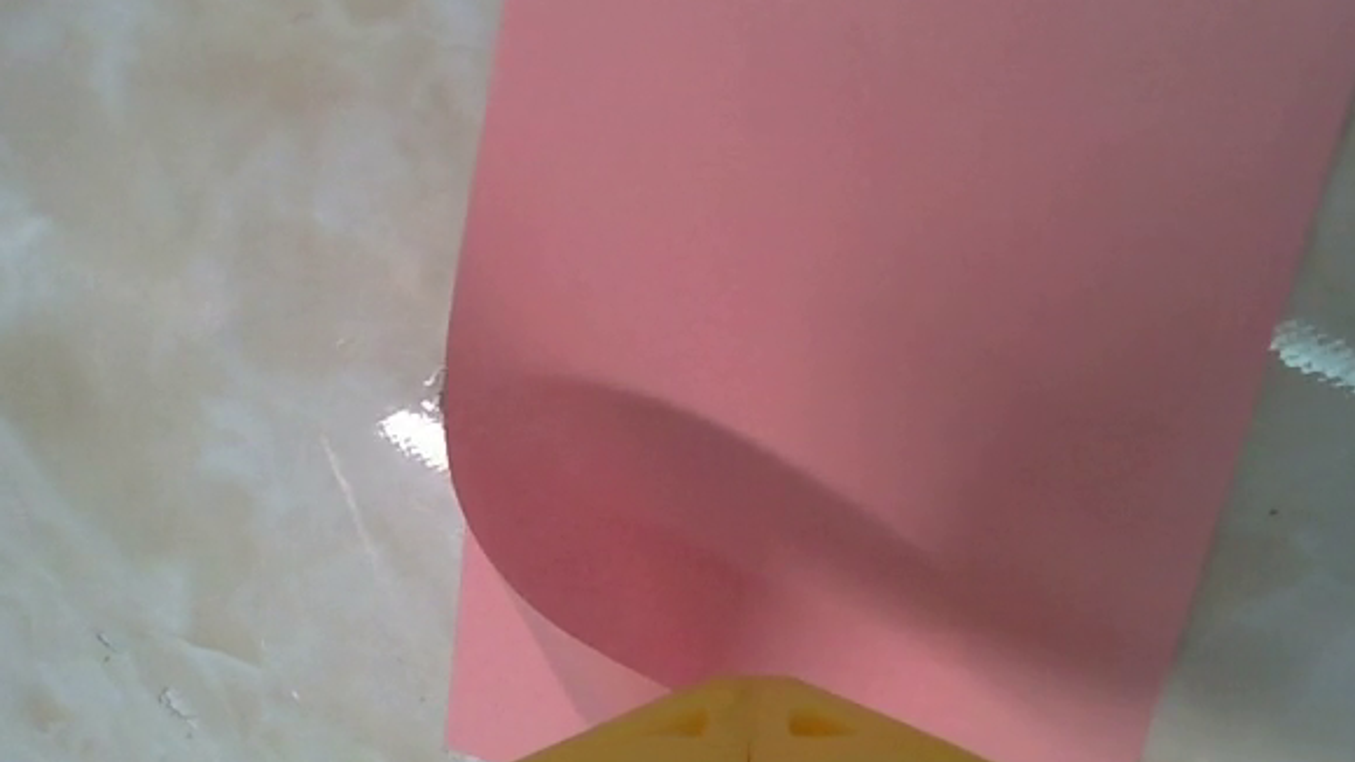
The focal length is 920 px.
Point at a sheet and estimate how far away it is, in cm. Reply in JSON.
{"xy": [935, 157], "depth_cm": 10.4}
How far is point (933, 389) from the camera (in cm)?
11.0
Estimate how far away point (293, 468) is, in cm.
13.6
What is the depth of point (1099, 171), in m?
0.100
